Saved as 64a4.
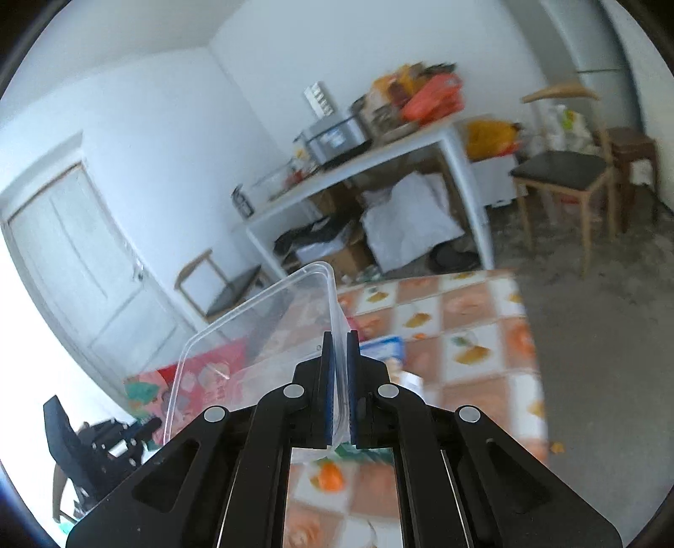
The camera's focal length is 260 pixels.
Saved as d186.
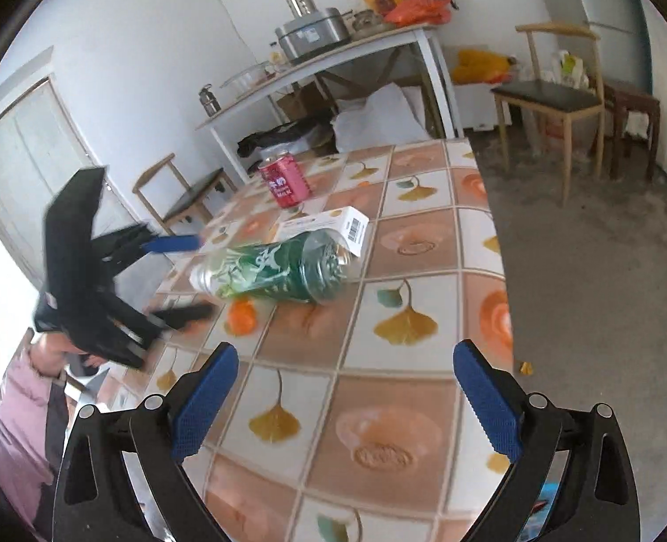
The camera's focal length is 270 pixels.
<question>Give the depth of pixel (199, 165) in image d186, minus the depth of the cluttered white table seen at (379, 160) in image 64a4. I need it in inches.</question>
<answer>32.7 in</answer>
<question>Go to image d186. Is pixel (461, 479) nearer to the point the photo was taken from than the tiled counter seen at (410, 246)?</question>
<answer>Yes</answer>
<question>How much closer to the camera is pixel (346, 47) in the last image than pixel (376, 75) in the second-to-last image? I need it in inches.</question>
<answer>36.1 in</answer>
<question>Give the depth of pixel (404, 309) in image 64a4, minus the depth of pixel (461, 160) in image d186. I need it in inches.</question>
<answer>6.4 in</answer>
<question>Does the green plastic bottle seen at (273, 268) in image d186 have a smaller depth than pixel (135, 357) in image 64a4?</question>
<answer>Yes</answer>
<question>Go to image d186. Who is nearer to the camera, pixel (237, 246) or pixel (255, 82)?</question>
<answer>Pixel (237, 246)</answer>
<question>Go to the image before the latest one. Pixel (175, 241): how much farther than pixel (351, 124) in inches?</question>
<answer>25.4 in</answer>
